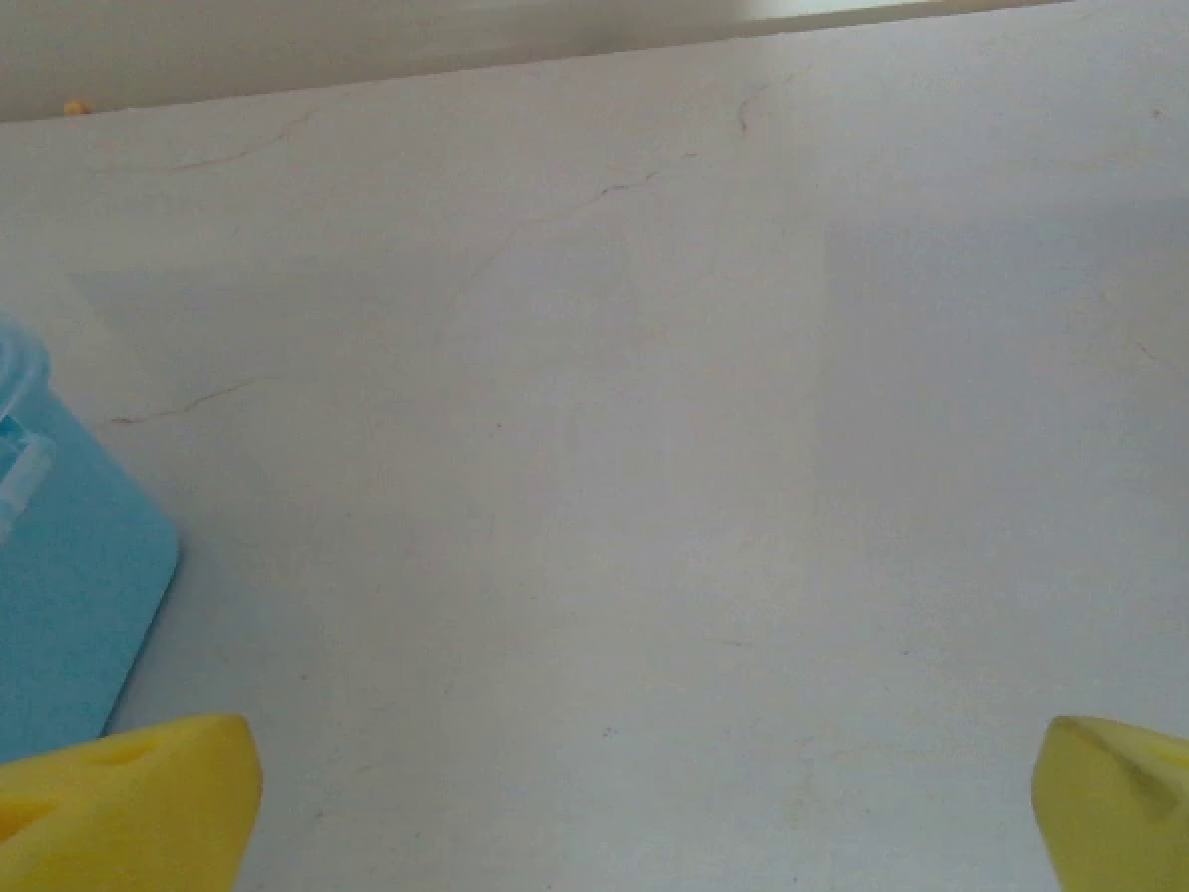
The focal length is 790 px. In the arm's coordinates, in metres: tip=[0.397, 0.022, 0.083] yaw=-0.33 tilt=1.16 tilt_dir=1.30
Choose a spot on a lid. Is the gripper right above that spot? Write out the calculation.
Lid: pixel (32, 364)
Going straight down, the gripper lands at: (691, 888)
Gap right in the image ≈ -0.138 m
Gap up in the image ≈ 0.093 m
Image right, in the arm's axes = (cos(yaw), sin(yaw)) = (cos(-0.33), sin(-0.33)) = (0.946, -0.324)
Image up, in the arm's axes = (-sin(yaw), cos(yaw)) = (0.324, 0.946)
Move = gap right * image right + gap up * image up = -0.138 * (0.946, -0.324) + 0.093 * (0.324, 0.946) = (-0.100, 0.133) m
New position = tip + move = (0.397, 0.022) + (-0.100, 0.133) = (0.297, 0.155) m
Distance to move = sqrt((-0.100)^2 + 0.133^2) = 0.166 m
Lined up (within 0.02 m)? 0.166 >= 0.02, so no
